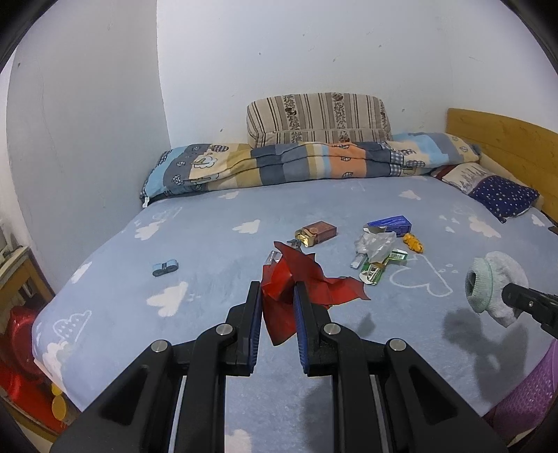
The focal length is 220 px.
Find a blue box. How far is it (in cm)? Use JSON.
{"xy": [392, 223], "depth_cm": 44.9}
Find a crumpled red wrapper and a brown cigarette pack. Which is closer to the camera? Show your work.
Crumpled red wrapper: at (308, 268), depth ~ 12.7 cm
Brown cigarette pack: at (317, 232), depth ~ 48.5 cm
Depths: 12.7 < 48.5
Closer: crumpled red wrapper
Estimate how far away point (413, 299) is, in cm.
29.8
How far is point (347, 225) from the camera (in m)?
0.539
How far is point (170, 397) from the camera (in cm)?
4.9
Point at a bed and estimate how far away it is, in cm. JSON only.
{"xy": [195, 251], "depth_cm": 51.2}
